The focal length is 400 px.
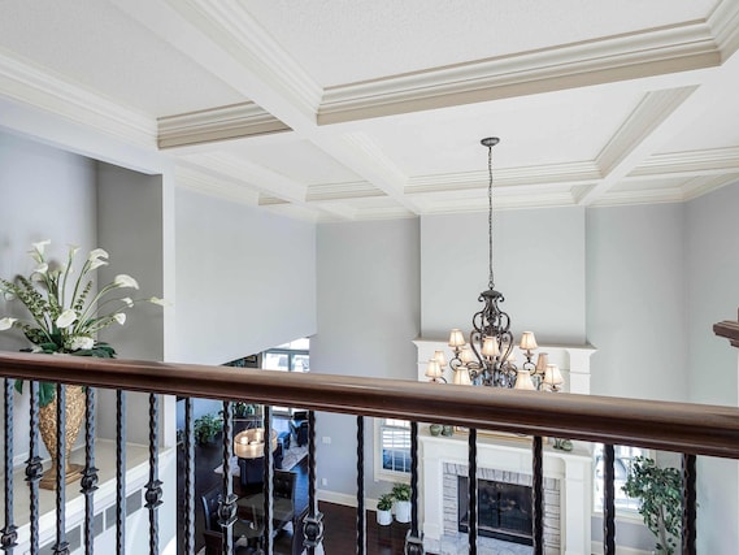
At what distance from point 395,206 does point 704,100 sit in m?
3.85

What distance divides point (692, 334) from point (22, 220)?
626cm

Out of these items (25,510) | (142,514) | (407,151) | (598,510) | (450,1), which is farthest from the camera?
(598,510)

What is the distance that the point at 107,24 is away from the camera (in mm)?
1644

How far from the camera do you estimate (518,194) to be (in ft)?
14.9

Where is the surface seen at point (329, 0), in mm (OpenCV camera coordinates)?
(-151, -1037, 1498)

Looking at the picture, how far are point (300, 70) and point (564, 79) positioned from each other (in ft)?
4.12

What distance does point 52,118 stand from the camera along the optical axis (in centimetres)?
213

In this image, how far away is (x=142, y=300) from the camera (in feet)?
8.70

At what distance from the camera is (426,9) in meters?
1.53

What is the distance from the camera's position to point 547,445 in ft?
16.0

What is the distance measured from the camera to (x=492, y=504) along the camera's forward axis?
516cm

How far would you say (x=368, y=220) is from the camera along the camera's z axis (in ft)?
19.8

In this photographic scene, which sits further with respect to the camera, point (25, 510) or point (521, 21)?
point (25, 510)

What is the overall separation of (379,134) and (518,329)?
3365 millimetres

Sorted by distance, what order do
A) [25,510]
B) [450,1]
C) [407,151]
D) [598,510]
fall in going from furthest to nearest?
[598,510], [407,151], [25,510], [450,1]

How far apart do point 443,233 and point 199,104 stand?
3.64 m

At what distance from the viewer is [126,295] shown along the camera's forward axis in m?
2.83

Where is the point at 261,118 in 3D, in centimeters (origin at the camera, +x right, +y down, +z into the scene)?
(-65, -96, 243)

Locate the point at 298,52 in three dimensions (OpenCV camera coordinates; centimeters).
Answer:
(-33, -103, 183)

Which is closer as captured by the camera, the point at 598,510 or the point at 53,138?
the point at 53,138

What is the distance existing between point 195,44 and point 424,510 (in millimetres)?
5566

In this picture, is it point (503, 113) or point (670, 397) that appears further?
point (670, 397)
